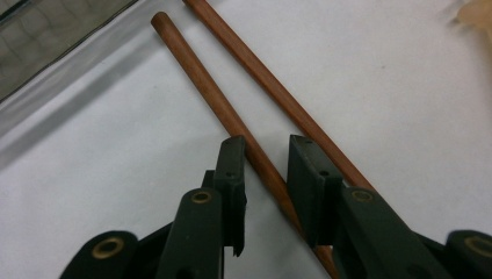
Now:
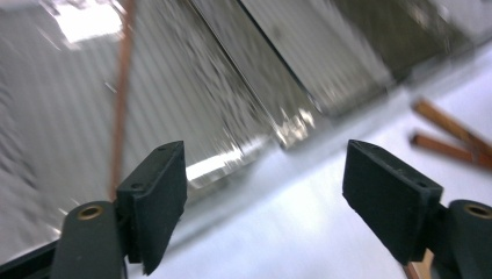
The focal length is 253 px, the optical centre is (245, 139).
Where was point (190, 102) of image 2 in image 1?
out of view
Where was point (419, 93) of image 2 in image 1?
out of view
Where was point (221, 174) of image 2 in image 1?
out of view
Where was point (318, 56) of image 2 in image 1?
out of view
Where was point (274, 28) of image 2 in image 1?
out of view
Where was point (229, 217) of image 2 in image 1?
[138, 56]
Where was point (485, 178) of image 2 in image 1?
out of view
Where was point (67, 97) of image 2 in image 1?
out of view
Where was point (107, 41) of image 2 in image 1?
out of view
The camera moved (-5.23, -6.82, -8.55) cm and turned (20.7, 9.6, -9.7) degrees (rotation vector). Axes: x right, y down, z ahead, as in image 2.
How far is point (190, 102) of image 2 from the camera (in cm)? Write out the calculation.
Same point in image 1: out of view, so can't triangulate
Depth ≈ 23.4 cm
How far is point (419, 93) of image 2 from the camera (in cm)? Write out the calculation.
Same point in image 1: out of view, so can't triangulate
Depth ≈ 29.5 cm
